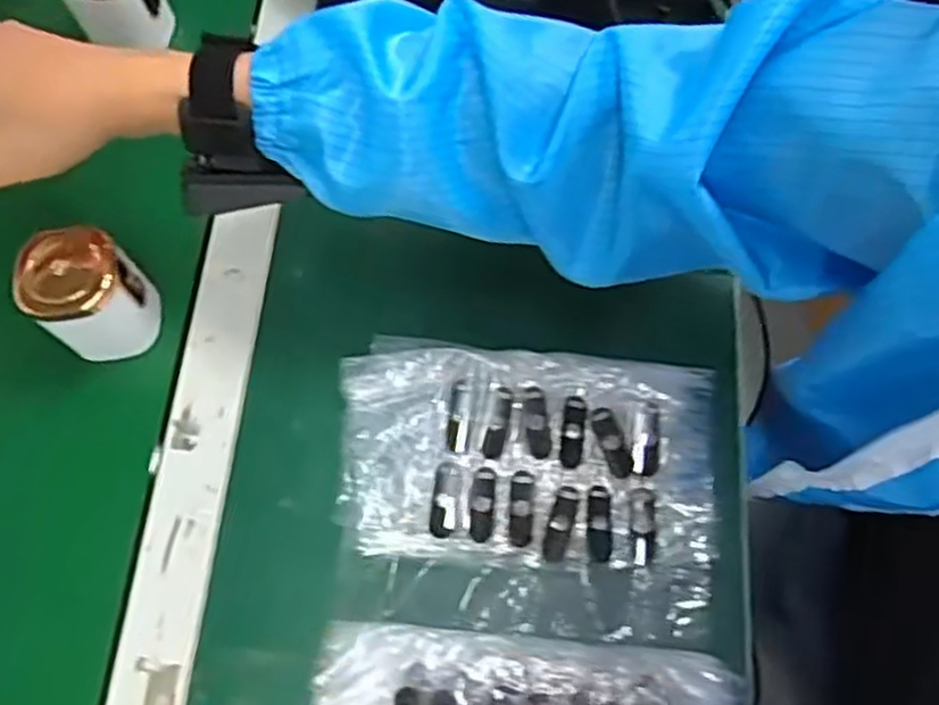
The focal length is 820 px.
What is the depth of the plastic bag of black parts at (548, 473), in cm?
46.3
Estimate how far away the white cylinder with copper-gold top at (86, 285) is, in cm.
49.0
